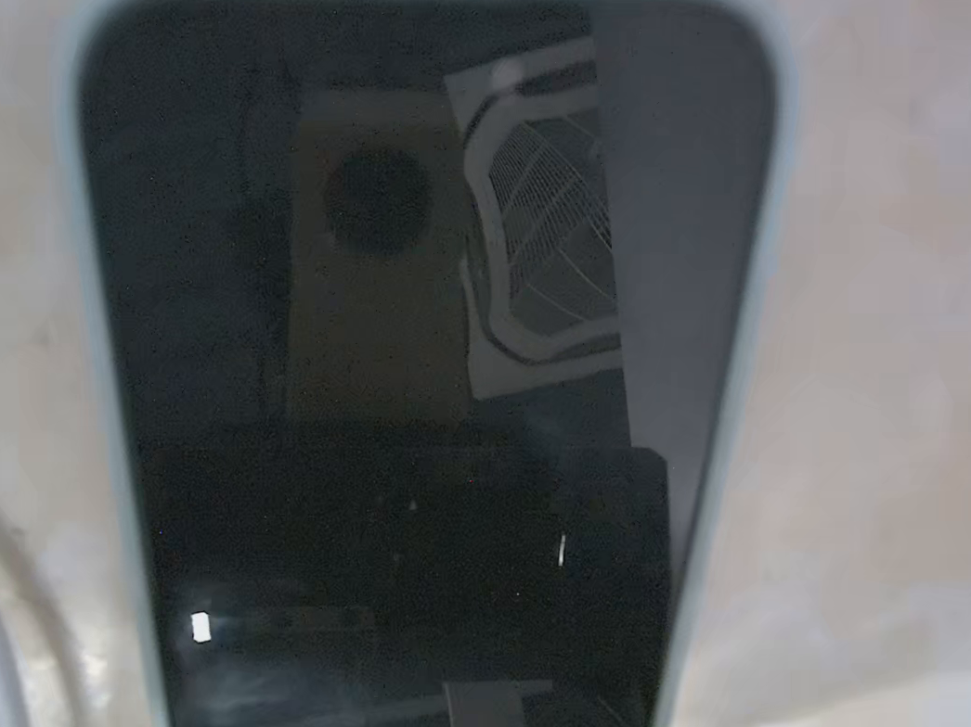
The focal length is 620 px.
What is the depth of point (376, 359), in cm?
7.7
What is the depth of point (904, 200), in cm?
7.6
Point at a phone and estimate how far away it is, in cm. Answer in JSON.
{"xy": [357, 500], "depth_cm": 8.3}
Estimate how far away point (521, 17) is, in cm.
6.7
